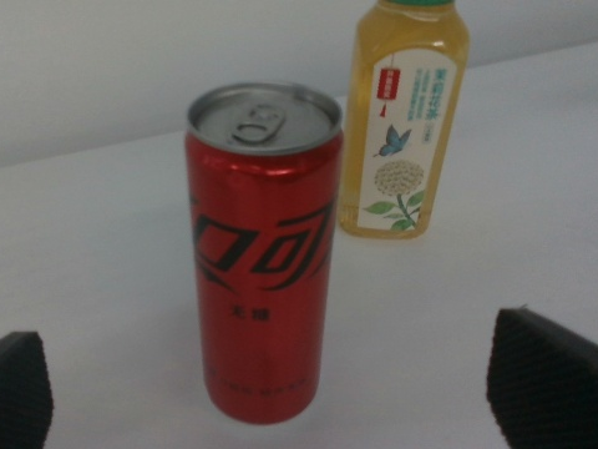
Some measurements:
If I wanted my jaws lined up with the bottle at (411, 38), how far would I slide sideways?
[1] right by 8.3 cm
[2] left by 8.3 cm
[1] right by 8.3 cm
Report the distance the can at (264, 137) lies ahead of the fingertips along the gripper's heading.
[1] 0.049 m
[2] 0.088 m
[2] 0.088 m
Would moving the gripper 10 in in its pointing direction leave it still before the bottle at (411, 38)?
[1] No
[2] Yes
[1] No
